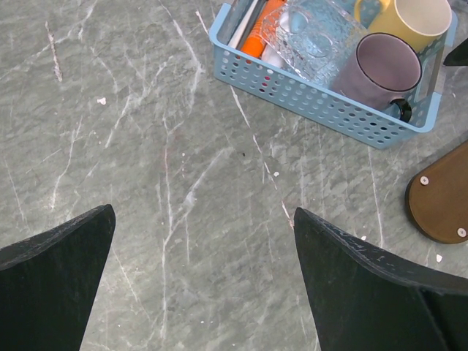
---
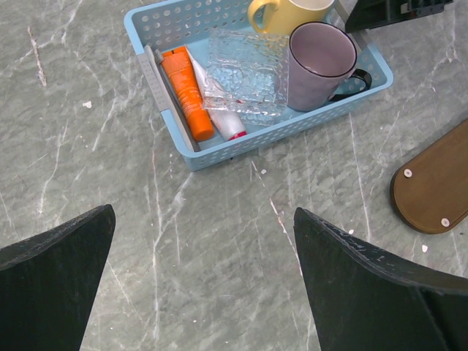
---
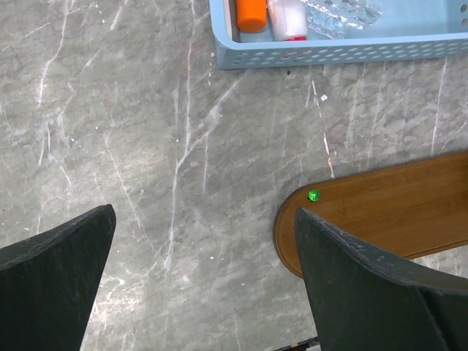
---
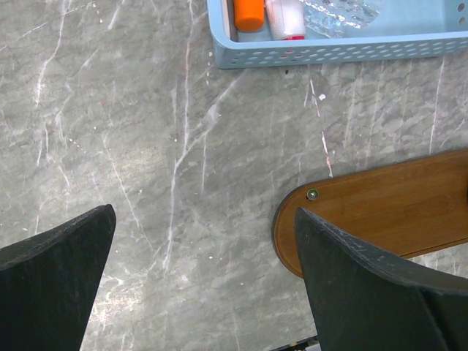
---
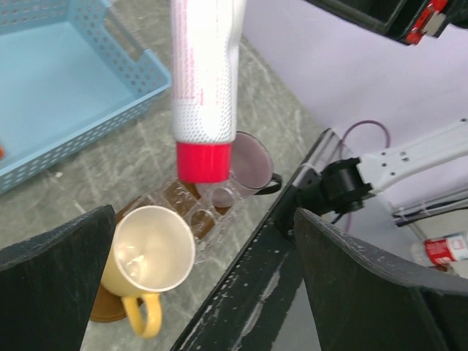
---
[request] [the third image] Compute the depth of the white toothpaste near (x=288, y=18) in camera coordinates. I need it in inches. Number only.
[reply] 11.9
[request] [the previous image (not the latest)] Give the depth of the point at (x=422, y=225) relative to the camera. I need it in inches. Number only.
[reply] 13.6
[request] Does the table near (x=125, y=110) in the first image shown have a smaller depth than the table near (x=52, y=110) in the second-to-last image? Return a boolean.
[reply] False
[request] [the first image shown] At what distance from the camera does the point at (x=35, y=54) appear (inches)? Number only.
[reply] 16.9
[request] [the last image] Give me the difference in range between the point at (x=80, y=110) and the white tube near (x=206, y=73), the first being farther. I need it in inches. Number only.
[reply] 11.8
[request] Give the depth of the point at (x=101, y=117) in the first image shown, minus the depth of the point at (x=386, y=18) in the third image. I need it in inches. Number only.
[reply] 2.4
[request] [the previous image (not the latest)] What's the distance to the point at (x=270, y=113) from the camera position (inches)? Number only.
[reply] 13.3
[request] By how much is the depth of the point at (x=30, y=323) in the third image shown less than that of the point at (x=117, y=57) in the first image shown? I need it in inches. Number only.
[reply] 14.5
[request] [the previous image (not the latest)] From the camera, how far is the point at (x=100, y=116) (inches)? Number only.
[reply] 11.9
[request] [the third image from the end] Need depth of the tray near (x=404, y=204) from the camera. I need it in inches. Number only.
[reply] 13.4
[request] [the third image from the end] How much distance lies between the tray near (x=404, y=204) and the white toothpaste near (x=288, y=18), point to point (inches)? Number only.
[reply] 8.8
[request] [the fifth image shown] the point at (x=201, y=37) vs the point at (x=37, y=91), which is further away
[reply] point at (x=37, y=91)
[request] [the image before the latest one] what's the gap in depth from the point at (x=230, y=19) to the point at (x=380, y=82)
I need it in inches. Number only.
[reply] 2.0
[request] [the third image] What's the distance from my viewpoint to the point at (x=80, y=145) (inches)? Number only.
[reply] 11.8
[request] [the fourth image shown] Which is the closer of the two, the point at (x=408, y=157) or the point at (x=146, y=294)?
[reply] point at (x=146, y=294)
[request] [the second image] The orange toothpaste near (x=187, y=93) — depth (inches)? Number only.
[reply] 16.7
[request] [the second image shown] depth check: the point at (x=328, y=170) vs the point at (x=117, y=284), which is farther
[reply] point at (x=328, y=170)
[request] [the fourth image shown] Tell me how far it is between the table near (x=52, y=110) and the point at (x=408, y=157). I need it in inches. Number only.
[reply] 15.1
